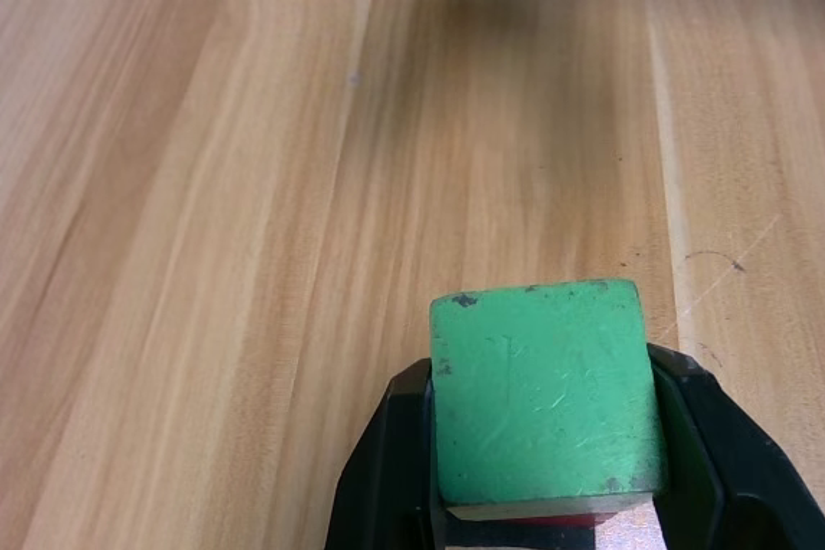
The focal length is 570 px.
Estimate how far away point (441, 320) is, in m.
0.116
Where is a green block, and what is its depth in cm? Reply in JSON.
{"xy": [549, 431], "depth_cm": 10.5}
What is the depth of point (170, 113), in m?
0.247
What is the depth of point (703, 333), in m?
0.213
